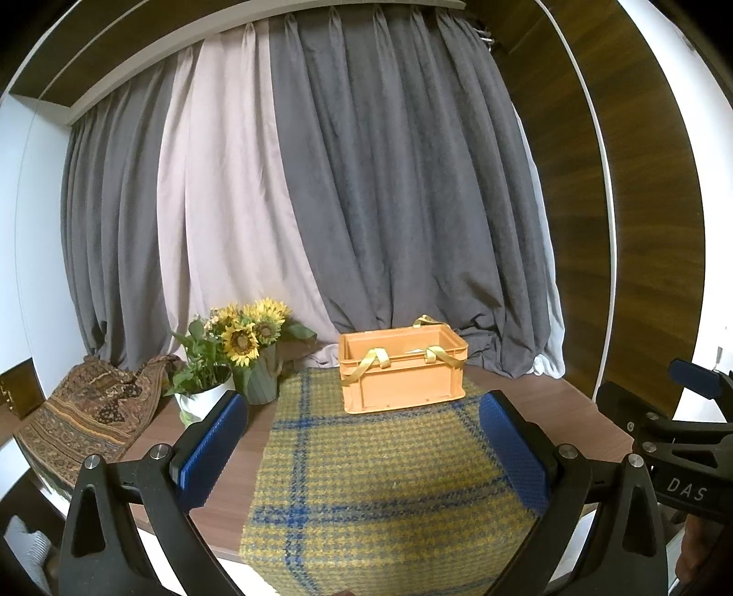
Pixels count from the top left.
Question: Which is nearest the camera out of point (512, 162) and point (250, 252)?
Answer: Point (512, 162).

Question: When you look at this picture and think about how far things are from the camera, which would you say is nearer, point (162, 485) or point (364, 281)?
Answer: Point (162, 485).

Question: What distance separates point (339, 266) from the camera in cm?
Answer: 76.6 centimeters.

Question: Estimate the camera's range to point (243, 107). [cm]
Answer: 62.4 centimeters.

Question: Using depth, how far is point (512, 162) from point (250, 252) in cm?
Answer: 75.9 centimeters.

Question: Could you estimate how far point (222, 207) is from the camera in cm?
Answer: 70.0 centimeters.

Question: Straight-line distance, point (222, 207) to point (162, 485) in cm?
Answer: 81.7 centimeters.

